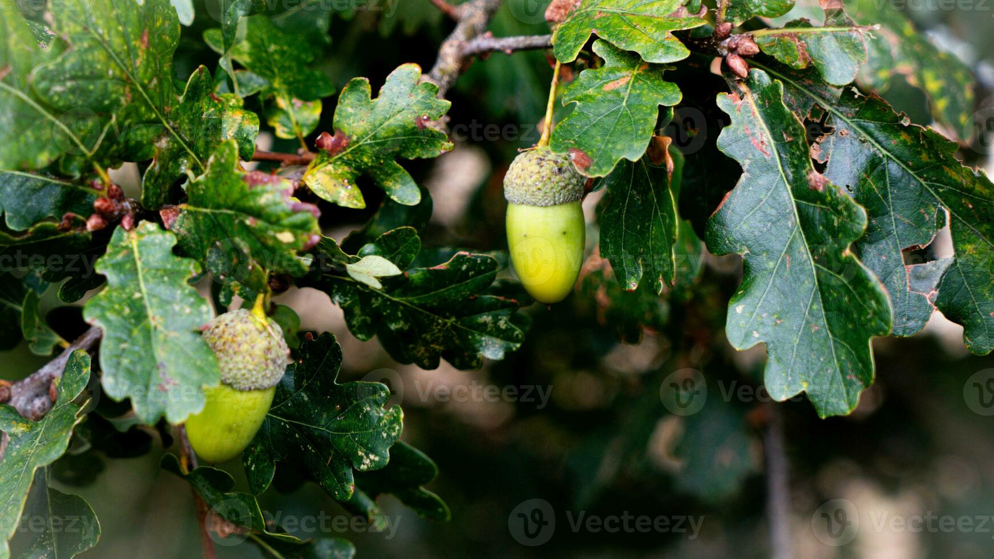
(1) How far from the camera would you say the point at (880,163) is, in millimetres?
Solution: Around 183 millimetres.
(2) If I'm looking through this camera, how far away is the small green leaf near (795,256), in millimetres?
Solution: The camera is 171 millimetres from the small green leaf near (795,256).
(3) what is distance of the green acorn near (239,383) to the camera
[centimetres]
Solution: It's roughly 16.7 centimetres from the lens.
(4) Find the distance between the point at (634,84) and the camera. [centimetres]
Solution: The camera is 17.1 centimetres from the point at (634,84).
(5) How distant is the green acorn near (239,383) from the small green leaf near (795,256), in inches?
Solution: They're about 4.1 inches apart.
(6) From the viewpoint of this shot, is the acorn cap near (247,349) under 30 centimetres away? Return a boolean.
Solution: true
